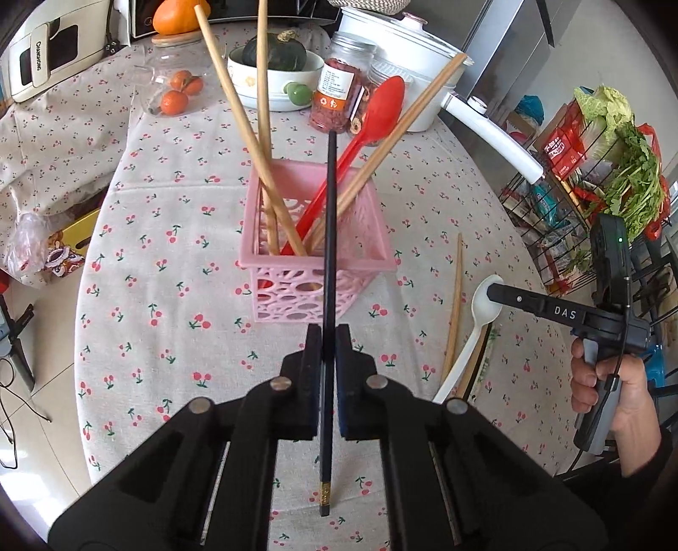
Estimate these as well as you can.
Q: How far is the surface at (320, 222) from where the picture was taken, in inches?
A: 6.6 inches.
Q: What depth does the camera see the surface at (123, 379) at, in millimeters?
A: 142 millimeters.
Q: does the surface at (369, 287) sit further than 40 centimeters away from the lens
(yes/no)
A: No.
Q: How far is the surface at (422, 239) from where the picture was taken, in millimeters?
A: 286 millimeters.
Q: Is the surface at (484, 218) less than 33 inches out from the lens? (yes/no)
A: Yes.
